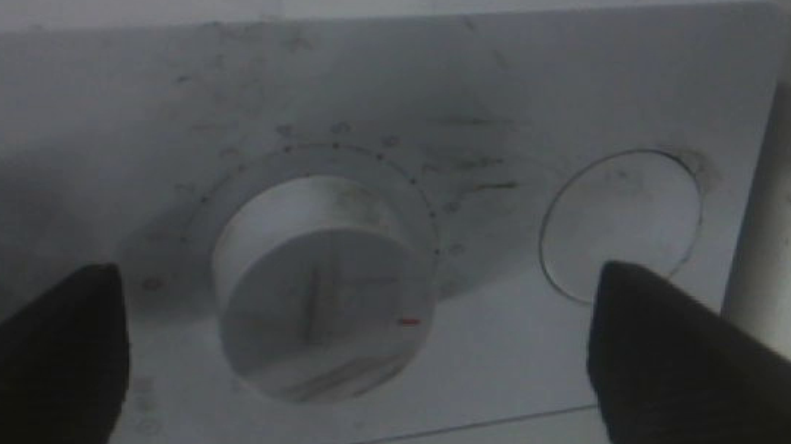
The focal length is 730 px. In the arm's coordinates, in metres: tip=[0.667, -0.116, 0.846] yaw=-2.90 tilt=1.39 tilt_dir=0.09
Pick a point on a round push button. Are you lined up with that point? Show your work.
Round push button: pixel (620, 222)
Spot straight below the gripper: (356, 316)
Offset right in the image ≈ -0.017 m (measured in the arm's xy plane; from this camera angle, the point appears right of the landing spot)
Offset up in the image ≈ 0.006 m
Image right, in the arm's axes = (cos(yaw), sin(yaw)) = (cos(-2.90), sin(-2.90)) = (-0.971, -0.239)
Image up, in the arm's axes = (-sin(yaw), cos(yaw)) = (0.239, -0.971)
Move = offset right × image right + offset up × image up = -0.017 × (-0.971, -0.239) + 0.006 × (0.239, -0.971) = (0.018, -0.002) m
Target = tip + move = (0.667, -0.116) + (0.018, -0.002) = (0.685, -0.118) m
Length of the move = √(0.018² + (-0.002)²) = 0.018 m
Lined up (within 0.02 m)? 0.018 < 0.02, so yes
